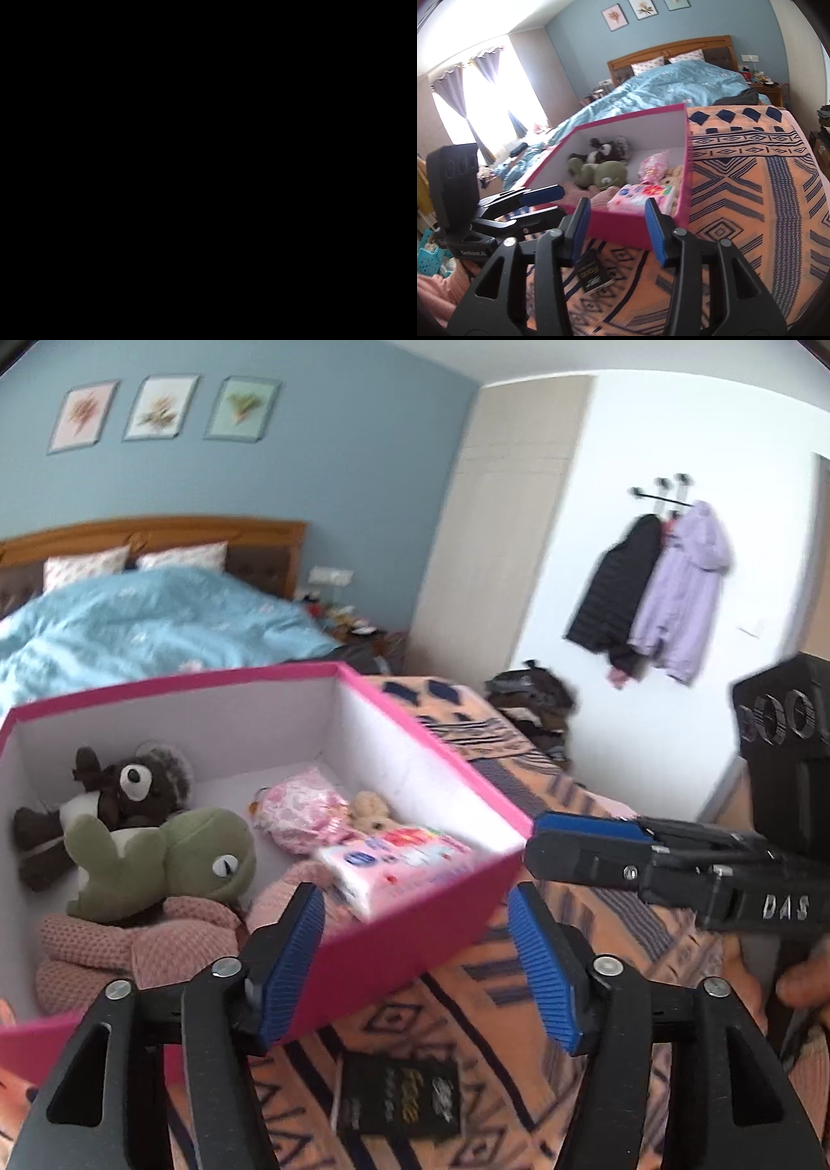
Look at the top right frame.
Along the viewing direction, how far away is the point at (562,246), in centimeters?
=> It's roughly 6.9 cm from the lens.
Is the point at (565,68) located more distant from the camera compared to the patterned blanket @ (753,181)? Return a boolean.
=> True
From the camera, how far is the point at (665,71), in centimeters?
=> Close to 139.3 cm.
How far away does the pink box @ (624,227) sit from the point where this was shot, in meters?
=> 0.165 m, roughly.
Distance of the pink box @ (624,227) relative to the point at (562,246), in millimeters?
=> Estimated: 107 mm.
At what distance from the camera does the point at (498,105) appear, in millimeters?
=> Close to 1880 mm.
